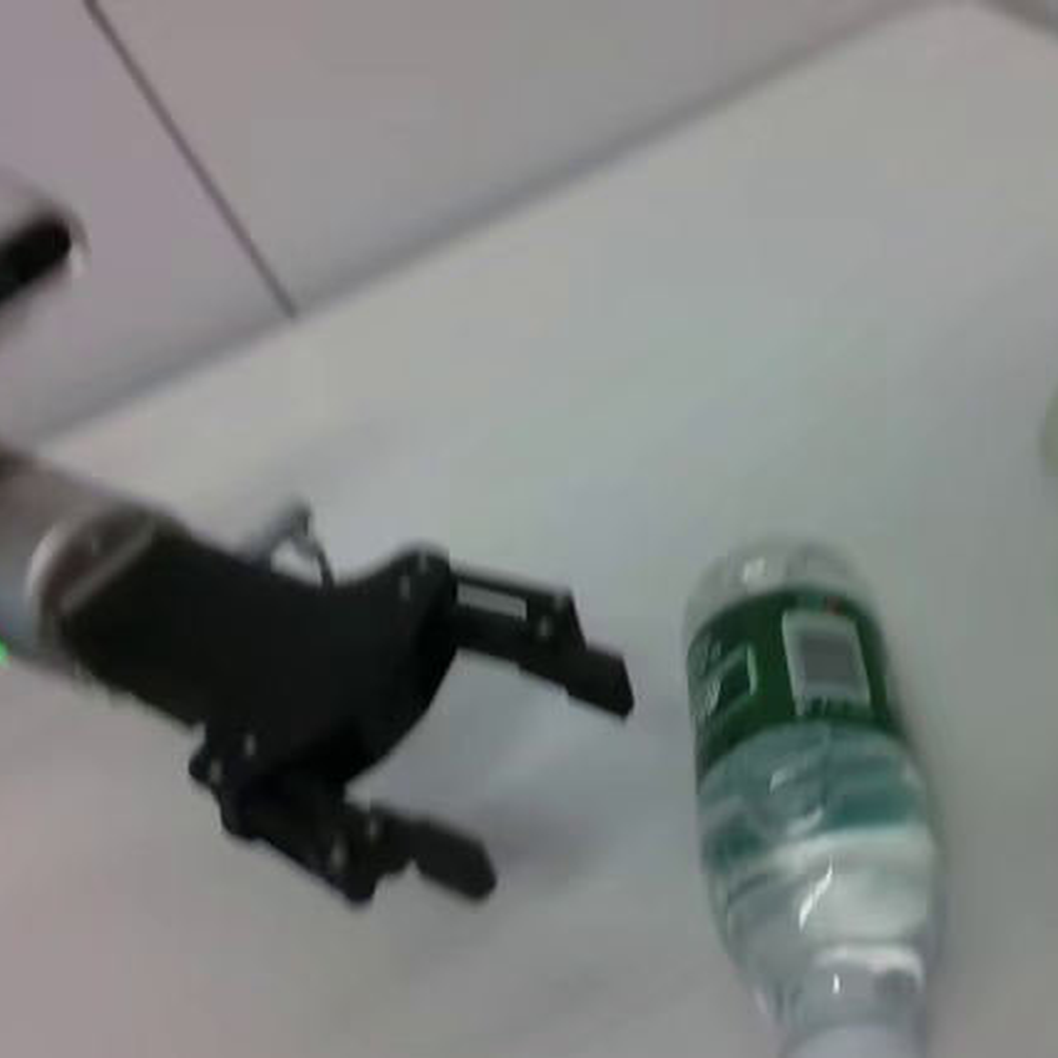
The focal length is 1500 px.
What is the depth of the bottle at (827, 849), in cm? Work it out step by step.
True size ≈ 5.9 cm
Endpoints: (702, 859), (940, 841)
Size in pixels = √((940 - 702)² + (859 - 841)²) = 239 px
Depth = focal length · true size / size in pixels = 1500 · 5.9 / 239 = 37.0 cm
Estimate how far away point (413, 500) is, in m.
0.620
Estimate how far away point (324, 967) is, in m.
0.450
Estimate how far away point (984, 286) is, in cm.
59.9
